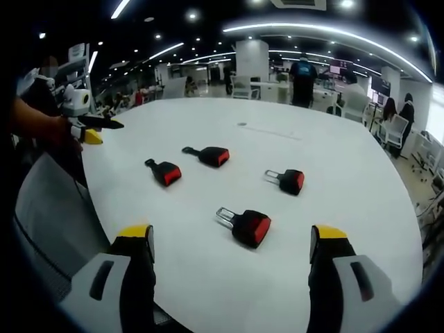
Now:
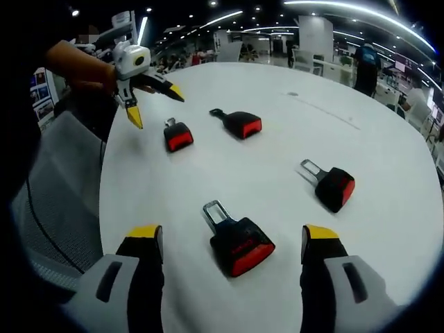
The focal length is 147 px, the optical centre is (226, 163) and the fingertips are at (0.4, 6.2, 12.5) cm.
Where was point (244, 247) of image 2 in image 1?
[255, 223]
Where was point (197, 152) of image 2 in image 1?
[186, 182]
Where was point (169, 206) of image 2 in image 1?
[186, 221]
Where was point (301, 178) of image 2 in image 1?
[267, 182]
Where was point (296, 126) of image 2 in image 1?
[252, 150]
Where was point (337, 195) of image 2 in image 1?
[294, 185]
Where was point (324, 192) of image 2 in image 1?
[285, 185]
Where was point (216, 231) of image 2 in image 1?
[233, 223]
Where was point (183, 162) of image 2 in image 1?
[180, 191]
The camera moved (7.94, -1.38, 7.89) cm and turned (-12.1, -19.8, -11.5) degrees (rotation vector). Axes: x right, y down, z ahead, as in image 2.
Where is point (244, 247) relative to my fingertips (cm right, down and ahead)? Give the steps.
Same point in image 1: (255, 223)
Lens distortion: large, but it has little effect on this depth
Without the rotation = (255, 223) rotated by (12.1, 19.8, 11.5) degrees = (299, 204)
Shift in x = 299 - 244 = 55 px
Pixels from centre = 299 - 226 = 73 px
Depth = (focal length × move right - pixels from centre × move ahead) / shift = (147 × 7.94 - 73 × 7.89) / 55 = (1167.18 - 575.97) / 55 = 591.21 / 55 = 10.7 cm
Right of the camera ≈ 1.5 cm
Down from the camera ≈ 6.9 cm
From the fingertips = (right, down, depth) - fingertips = (1.5, 6.9, 10.7) - (0.4, 6.2, 12.5) = (1.1, 0.7, -1.8) cm
Is that point where the fingertips would close? yes
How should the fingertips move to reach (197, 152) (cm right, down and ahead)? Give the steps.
Same point in image 1: (186, 182)
Lens distortion: small
Without the rotation = (186, 182) rotated by (12.1, 19.8, 11.5) degrees = (238, 148)
Shift in x = 238 - 197 = 41 px
Pixels from centre = 238 - 226 = 12 px
Depth = (focal length × move right - pixels from centre × move ahead) / shift = (147 × 7.94 - 12 × 7.89) / 41 = (1167.18 - 94.68) / 41 = 1072.5 / 41 = 26.2 cm
Right of the camera ≈ -5.3 cm
Down from the camera ≈ -2.1 cm
From the fingertips = (right, down, depth) - fingertips = (-5.3, -2.1, 26.2) - (0.4, 6.2, 12.5) = (-5.7, -8.3, 13.7) cm
Is that point where the fingertips would close? no
